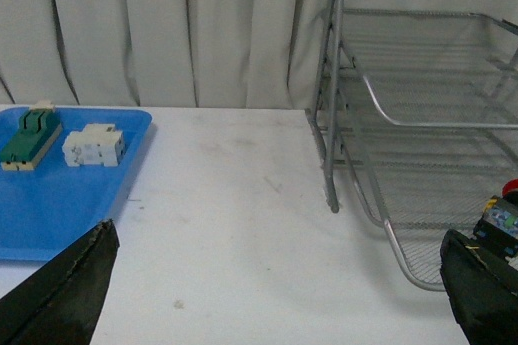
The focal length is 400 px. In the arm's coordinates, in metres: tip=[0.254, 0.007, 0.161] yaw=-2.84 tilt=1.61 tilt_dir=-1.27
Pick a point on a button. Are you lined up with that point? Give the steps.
Button: at (513, 222)
Where the gripper would land if lowered straight down: below the image
Offset right in the image ~ 0.215 m
Offset up in the image ~ 0.166 m
Image right, in the arm's axes = (cos(yaw), sin(yaw)) = (cos(-2.84), sin(-2.84)) = (-0.955, -0.297)
Image up, in the arm's axes = (-sin(yaw), cos(yaw)) = (0.297, -0.955)
Move = offset right * image right + offset up * image up = 0.215 * (-0.955, -0.297) + 0.166 * (0.297, -0.955) = (-0.156, -0.222) m
New position = tip + move = (0.254, 0.007) + (-0.156, -0.222) = (0.098, -0.215) m
Distance to move = sqrt((-0.156)**2 + (-0.222)**2) = 0.271 m
Lined up (within 0.02 m)? 0.271 >= 0.02, so no
